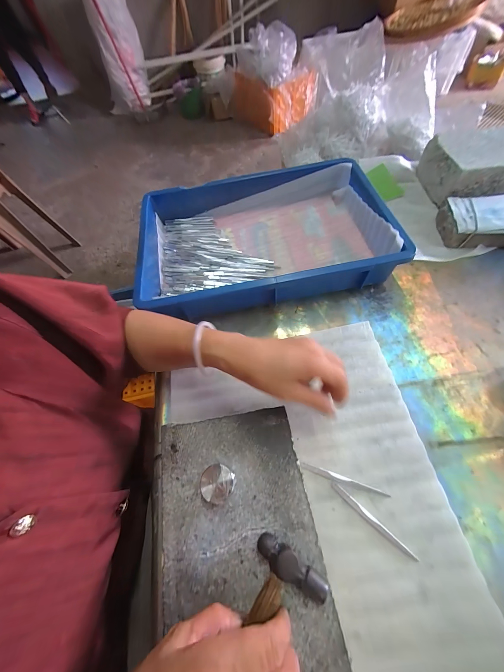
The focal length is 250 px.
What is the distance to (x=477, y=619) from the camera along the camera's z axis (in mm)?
237

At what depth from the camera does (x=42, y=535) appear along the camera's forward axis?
0.613 feet

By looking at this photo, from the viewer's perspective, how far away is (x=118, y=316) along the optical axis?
0.297 metres

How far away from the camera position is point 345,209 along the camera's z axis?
52.7 cm

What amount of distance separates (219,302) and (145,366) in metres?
0.141

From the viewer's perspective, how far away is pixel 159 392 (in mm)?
380

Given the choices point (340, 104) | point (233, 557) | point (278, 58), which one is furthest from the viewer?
point (278, 58)

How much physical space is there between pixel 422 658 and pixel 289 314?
399 mm

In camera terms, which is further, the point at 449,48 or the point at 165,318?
the point at 449,48

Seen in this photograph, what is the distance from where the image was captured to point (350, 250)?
47.4 cm

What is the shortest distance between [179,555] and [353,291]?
1.410ft

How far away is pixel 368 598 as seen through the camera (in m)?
0.251

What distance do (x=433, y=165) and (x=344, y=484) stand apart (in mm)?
628

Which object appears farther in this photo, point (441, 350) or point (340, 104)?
point (340, 104)

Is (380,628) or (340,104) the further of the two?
(340,104)

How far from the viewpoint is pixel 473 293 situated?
41.8 centimetres

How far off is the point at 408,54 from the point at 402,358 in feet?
7.556

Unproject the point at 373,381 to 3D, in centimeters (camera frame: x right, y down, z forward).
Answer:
(17.3, 6.5, 35.6)

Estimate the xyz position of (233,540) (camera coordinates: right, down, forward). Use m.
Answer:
(-0.018, 0.197, 0.242)

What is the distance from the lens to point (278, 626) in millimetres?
184

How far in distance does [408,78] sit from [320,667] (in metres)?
1.232

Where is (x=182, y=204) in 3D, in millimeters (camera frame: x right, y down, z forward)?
(-148, -278, 530)

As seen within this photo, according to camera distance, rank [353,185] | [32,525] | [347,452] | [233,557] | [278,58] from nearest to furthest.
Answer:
[32,525], [233,557], [347,452], [353,185], [278,58]
